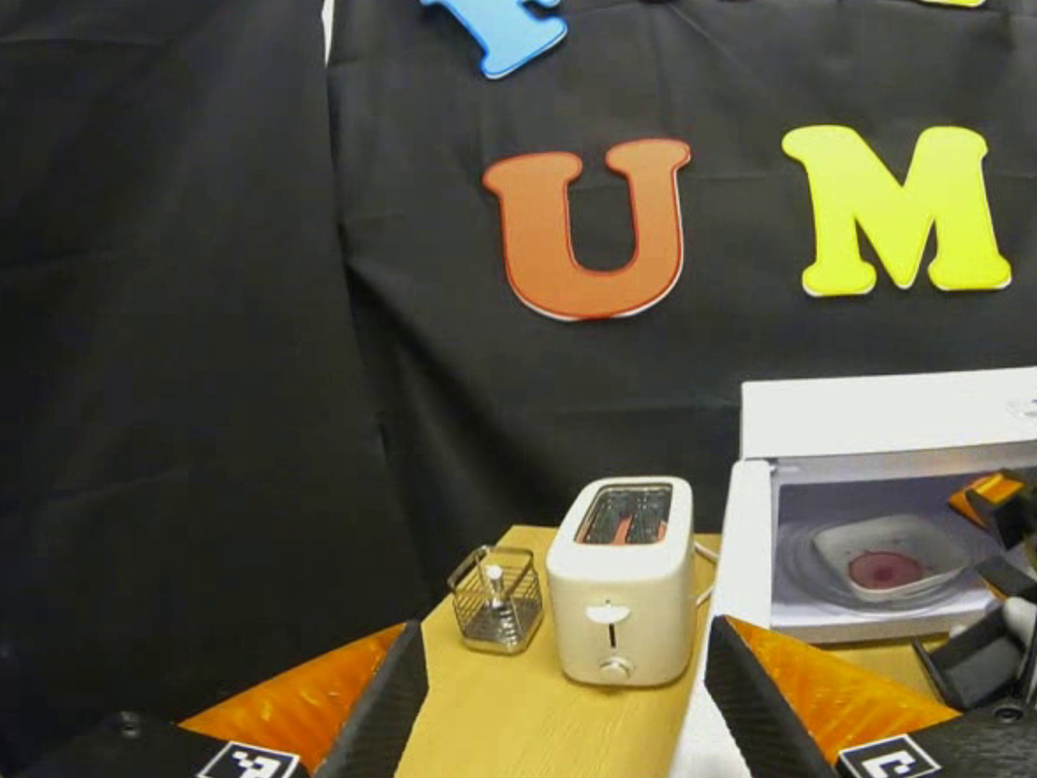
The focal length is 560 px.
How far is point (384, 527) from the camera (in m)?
0.866
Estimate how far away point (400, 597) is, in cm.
88.8
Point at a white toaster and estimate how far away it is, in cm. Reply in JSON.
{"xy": [618, 562], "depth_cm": 43.3}
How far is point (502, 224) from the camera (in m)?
0.804
